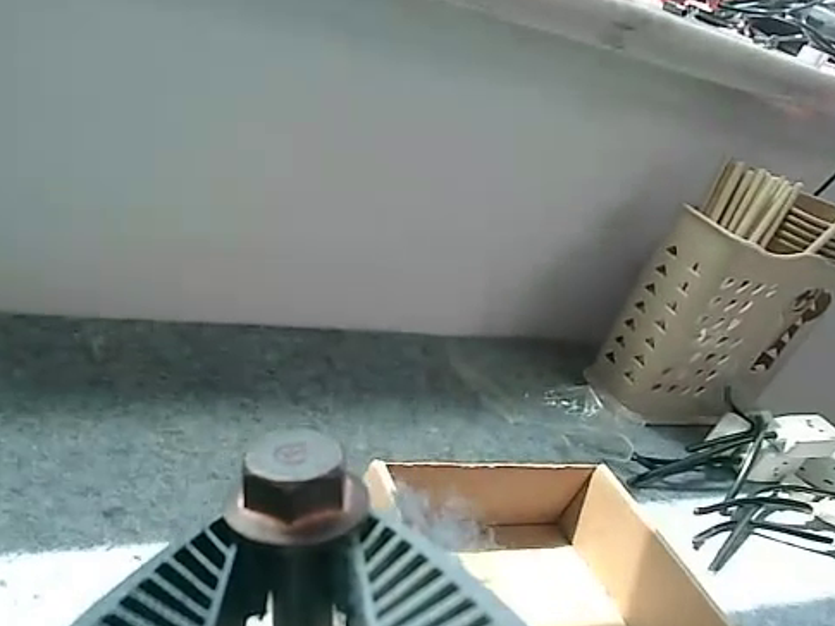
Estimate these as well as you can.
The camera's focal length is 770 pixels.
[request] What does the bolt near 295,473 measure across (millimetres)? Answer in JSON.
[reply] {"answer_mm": 15}
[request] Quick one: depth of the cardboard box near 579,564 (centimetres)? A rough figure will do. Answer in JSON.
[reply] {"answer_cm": 44}
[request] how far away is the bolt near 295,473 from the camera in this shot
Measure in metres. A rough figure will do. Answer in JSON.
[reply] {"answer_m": 0.11}
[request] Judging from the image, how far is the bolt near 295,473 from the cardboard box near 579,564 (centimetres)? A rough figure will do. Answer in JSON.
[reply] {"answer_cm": 37}
